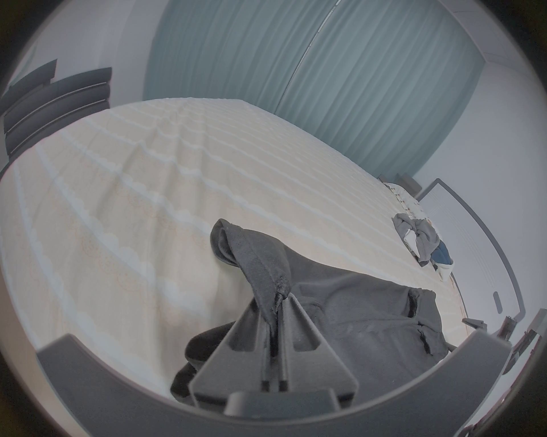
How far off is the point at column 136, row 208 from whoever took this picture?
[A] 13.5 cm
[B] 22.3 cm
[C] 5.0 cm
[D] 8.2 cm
[A]
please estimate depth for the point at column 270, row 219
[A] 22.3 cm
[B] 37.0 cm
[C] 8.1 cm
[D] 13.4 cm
[A]
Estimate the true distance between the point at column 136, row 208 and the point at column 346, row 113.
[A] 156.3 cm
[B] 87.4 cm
[A]
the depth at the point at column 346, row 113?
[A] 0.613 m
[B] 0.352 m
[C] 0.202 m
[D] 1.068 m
[D]
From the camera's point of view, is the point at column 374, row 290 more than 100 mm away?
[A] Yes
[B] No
[A]
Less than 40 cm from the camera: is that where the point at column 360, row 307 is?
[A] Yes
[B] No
[A]
